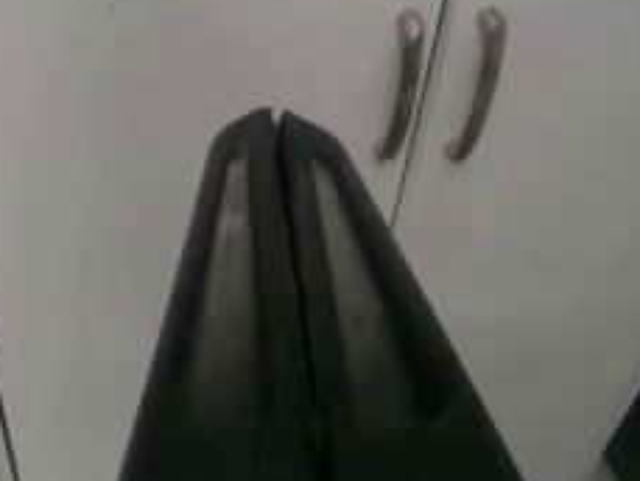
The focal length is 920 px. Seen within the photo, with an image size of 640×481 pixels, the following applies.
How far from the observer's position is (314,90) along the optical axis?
468 mm

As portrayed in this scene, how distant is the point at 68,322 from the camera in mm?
537

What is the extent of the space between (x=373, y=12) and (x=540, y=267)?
0.892 feet

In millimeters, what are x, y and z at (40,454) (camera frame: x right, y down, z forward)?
(-197, 150, 632)

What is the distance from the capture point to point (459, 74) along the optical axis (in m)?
0.49

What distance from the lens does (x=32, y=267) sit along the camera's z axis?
0.49m

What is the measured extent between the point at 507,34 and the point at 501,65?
0.053 feet

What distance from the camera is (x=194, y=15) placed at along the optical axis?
0.41 metres

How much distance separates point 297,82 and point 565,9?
144mm

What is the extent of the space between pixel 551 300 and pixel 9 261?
392mm

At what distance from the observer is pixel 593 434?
2.853 feet

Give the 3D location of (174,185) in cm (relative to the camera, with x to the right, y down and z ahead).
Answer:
(-7.8, -2.9, 48.4)

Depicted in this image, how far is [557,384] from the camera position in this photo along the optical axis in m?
0.79

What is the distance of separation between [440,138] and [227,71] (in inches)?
5.52

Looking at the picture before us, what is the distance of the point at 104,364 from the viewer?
58.0 cm

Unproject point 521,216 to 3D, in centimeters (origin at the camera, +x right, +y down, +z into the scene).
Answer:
(12.5, -1.6, 60.3)

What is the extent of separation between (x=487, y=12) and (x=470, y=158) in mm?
105

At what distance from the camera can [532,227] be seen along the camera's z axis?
0.61 meters
